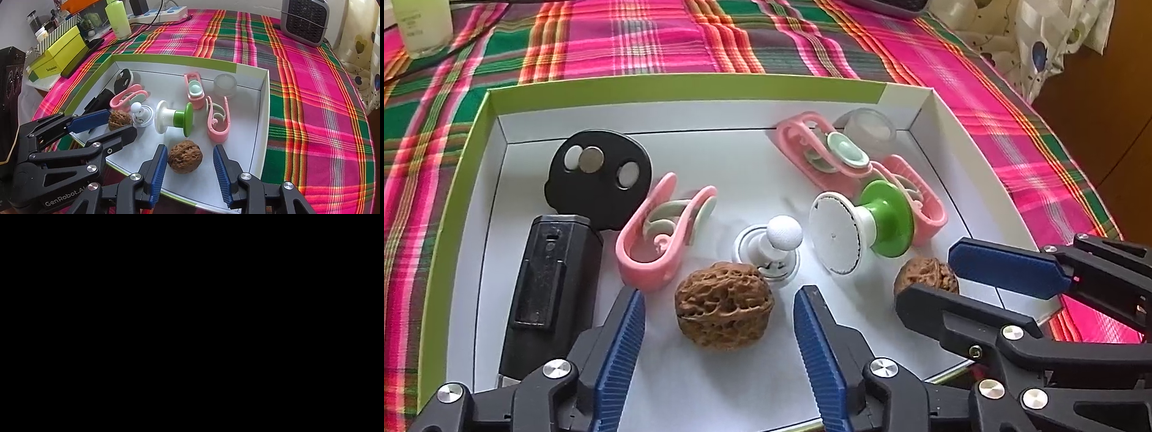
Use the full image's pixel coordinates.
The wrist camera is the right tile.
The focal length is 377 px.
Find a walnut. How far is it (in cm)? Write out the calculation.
Pixel: (724, 307)
Opposite edges: (675, 305), (773, 305)
Size in the image = 773 - 675 = 98 px
Physical size: about 3.1 cm
Distance = focal length * physical size / size in the image = 377 * 3.1 / 98 = 11.9 cm
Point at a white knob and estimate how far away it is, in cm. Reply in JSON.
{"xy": [776, 240], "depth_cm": 12.1}
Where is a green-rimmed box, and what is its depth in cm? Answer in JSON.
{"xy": [657, 84], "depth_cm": 16.4}
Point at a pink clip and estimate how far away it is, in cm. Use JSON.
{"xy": [657, 240], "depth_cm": 13.1}
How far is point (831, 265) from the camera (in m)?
0.145
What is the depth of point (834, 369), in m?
0.078
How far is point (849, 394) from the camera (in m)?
0.070
